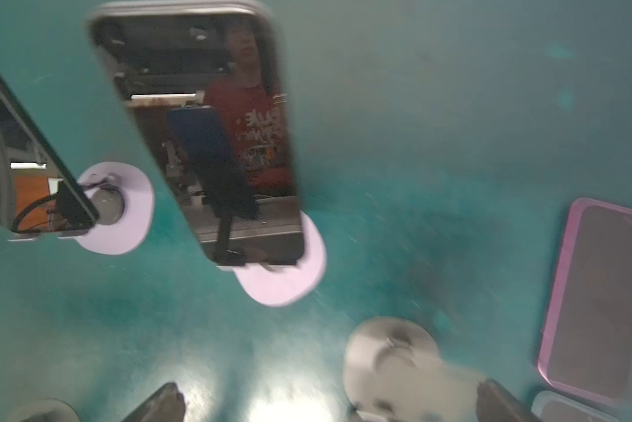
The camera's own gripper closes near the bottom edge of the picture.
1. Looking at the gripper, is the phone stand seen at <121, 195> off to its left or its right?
left
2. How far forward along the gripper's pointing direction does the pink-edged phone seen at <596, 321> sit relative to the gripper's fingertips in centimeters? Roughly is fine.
14
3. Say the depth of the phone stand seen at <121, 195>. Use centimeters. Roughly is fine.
29
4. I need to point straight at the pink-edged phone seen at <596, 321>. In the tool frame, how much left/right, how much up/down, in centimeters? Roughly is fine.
right: 24, then down: 9
